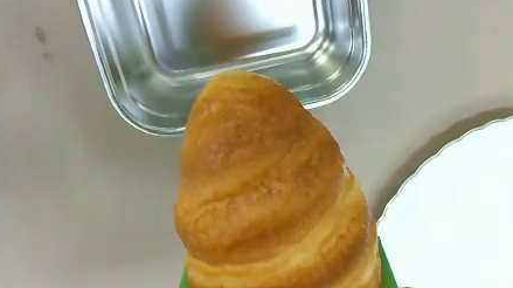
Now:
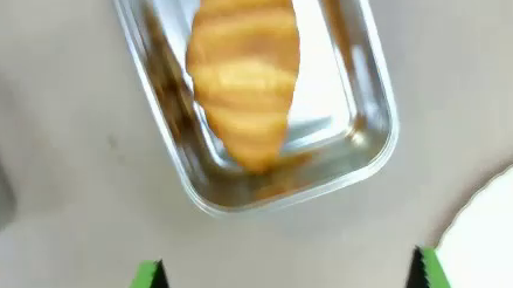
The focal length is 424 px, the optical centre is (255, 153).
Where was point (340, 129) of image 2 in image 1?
[303, 42]
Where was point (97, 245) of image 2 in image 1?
[21, 151]
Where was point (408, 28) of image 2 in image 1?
out of view
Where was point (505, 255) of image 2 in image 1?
[466, 214]
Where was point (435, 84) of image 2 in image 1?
[420, 14]
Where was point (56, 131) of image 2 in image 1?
out of view
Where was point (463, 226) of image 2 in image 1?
[426, 176]
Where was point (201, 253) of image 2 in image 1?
[132, 169]
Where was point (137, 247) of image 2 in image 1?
[63, 157]
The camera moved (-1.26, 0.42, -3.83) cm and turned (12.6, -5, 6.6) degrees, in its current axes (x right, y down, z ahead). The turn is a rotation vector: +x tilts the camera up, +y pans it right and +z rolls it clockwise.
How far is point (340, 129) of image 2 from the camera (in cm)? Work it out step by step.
Same point in image 1: (303, 42)
Lens distortion: small
Without the rotation = (303, 42) rotated by (-12.6, 5, -6.6) degrees = (331, 130)
Parallax in x = 331 - 340 = -9 px, too small to triangulate
Depth ~ 28.4 cm
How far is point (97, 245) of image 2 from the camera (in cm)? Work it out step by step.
Same point in image 1: (21, 151)
Lens distortion: too large to triangulate
Depth ~ 30.3 cm
